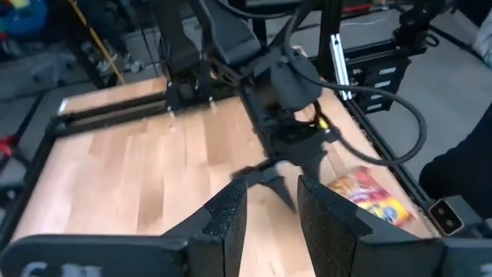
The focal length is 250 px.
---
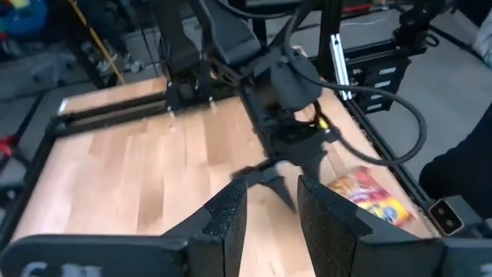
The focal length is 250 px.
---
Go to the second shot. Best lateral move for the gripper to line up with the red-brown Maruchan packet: right.
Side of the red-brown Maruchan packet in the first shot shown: right.
